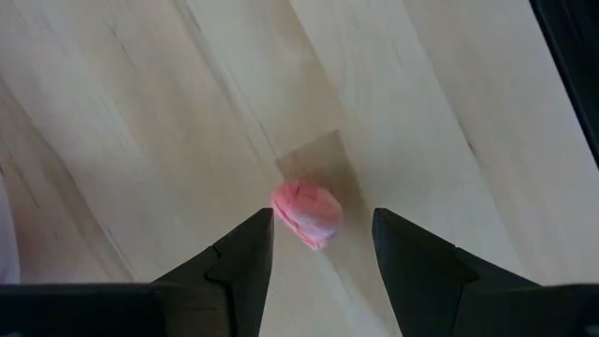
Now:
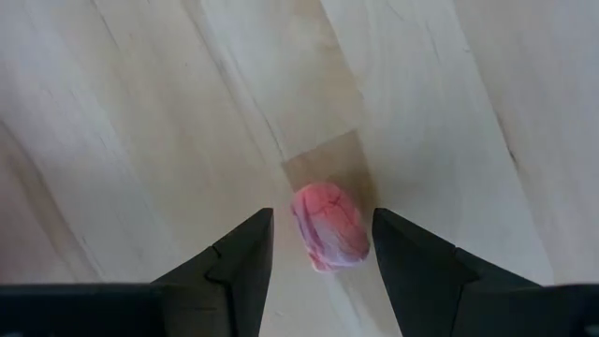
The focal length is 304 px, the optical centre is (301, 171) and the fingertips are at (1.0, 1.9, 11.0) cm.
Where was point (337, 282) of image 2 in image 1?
[327, 261]
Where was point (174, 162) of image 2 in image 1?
[183, 161]
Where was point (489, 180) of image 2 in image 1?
[454, 172]
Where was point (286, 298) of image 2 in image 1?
[284, 277]
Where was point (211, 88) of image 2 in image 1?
[212, 97]
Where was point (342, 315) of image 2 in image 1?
[333, 292]
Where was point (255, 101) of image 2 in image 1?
[250, 108]
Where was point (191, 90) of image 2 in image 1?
[195, 99]
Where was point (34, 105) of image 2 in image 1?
[63, 114]
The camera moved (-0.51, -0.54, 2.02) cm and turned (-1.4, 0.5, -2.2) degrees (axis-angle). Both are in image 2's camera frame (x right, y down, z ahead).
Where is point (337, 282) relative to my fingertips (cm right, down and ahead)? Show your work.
Match in image 1: (327, 261)
Lens distortion: small
Without the rotation = (327, 261) rotated by (1.4, -0.5, 2.2) degrees = (321, 254)
Disparity in y = 254 − 282 = -28 px
Pixels from centre = 254 − 171 = 83 px
Depth = (focal length × move down − pixels from centre × move ahead) / disparity = (304 × (-0.54) − 83 × 2.02) / (-28) = (-164.16 − 167.66) / (-28) = -331.82 / (-28) = 11.9 cm
Right of the camera = (x − centre x) × depth / focal length = (337 − 301) × 11.9 / 304 = 1.4 cm
Down from the camera = (y − centre y) × depth / focal length = (282 − 171) × 11.9 / 304 = 4.3 cm
From the fingertips = (right, down, depth) − fingertips = (1.4, 4.3, 11.9) − (1.0, 1.9, 11.0) = (0.4, 2.4, 0.9) cm
Between the fingers? no
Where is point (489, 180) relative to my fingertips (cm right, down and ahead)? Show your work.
Match in image 1: (454, 172)
Lens distortion: small
Without the rotation = (454, 172) rotated by (1.4, -0.5, 2.2) degrees = (451, 170)
Disparity in x = 451 − 489 = -38 px
Pixels from centre = 451 − 301 = 150 px
Depth = (focal length × move right − pixels from centre × move ahead) / disparity = (304 × (-0.51) − 150 × 2.02) / (-38) = (-155.04 − 303) / (-38) = -458.04 / (-38) = 12.1 cm
Right of the camera = (x − centre x) × depth / focal length = (489 − 301) × 12.1 / 304 = 7.5 cm
Down from the camera = (y − centre y) × depth / focal length = (180 − 171) × 12.1 / 304 = 0.4 cm
From the fingertips = (right, down, depth) − fingertips = (7.5, 0.4, 12.1) − (1.0, 1.9, 11.0) = (6.5, -1.5, 1.1) cm
Between the fingers? no
